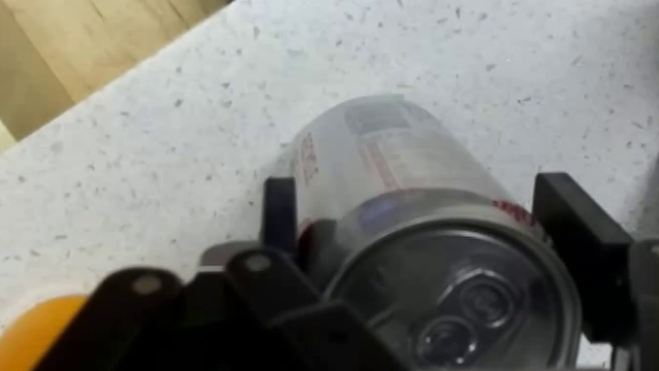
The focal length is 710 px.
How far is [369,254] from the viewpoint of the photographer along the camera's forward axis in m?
0.14

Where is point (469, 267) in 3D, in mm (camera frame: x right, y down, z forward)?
(26, 15, 138)

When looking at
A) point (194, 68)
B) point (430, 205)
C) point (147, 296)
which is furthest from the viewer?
point (194, 68)

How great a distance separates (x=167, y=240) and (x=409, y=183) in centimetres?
11.8

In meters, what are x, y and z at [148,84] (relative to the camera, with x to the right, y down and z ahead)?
(-0.057, -0.032, 0.222)

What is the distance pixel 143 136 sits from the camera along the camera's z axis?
22.7 cm

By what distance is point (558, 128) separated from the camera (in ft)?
0.81

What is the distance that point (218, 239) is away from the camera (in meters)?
0.24

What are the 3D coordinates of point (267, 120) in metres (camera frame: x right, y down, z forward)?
(-0.021, -0.021, 0.231)

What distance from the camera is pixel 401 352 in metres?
0.14

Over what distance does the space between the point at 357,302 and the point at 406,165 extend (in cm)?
3.5

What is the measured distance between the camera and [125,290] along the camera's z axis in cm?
11.4

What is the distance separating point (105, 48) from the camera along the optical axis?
0.37 metres

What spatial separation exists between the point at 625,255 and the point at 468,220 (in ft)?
0.09

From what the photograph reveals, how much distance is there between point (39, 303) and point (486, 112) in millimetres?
165

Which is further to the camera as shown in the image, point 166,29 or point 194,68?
point 166,29

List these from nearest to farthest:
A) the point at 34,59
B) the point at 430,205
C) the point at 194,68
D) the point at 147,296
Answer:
1. the point at 147,296
2. the point at 430,205
3. the point at 194,68
4. the point at 34,59

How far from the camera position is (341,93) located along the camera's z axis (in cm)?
23.3

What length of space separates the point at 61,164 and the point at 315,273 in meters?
0.12

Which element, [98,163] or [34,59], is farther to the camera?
[34,59]

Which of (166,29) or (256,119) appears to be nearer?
(256,119)

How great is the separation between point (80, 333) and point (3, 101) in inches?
9.35

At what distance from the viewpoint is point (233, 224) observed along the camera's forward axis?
241mm
